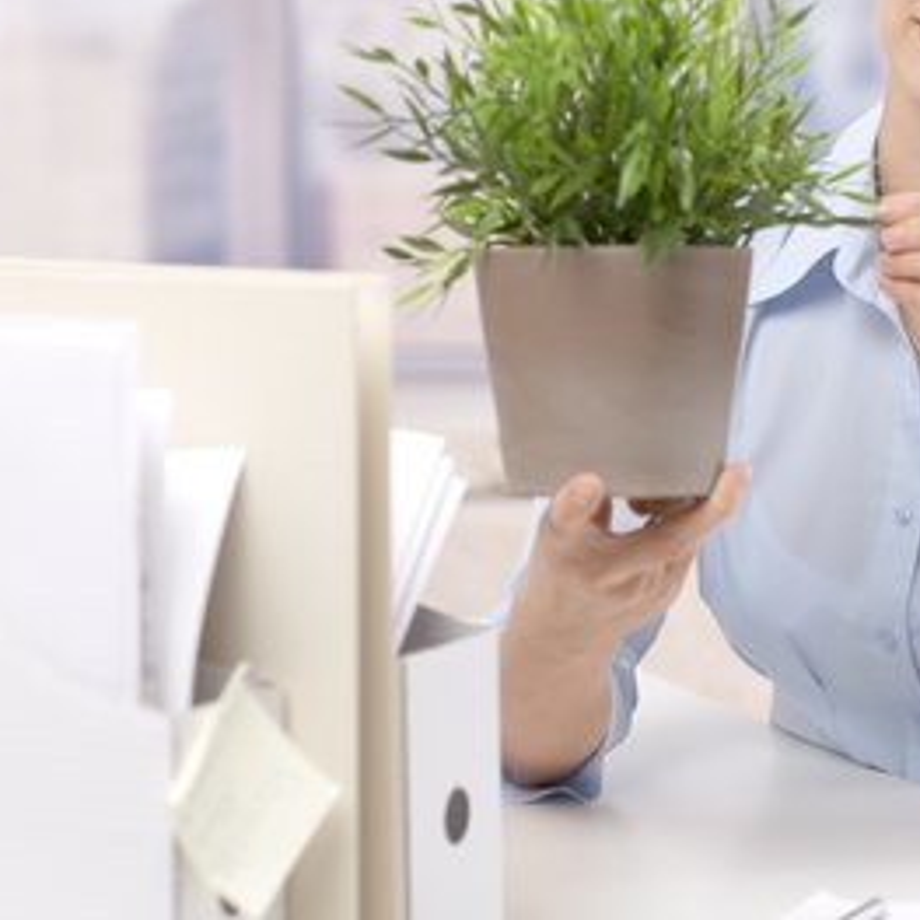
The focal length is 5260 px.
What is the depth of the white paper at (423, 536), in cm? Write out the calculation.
Opposite edges: (396, 429), (396, 646)
True size ≈ 10.0 cm
Size in pixels = 646 − 429 = 217 px
Depth = focal length × true size / size in pixels = 5260 × 10.0 / 217 = 242.4 cm
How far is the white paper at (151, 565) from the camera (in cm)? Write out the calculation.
Opposite edges: (154, 387), (154, 703)
True size ≈ 13.8 cm
Size in pixels = 703 − 387 = 316 px
Depth = focal length × true size / size in pixels = 5260 × 13.8 / 316 = 229.7 cm
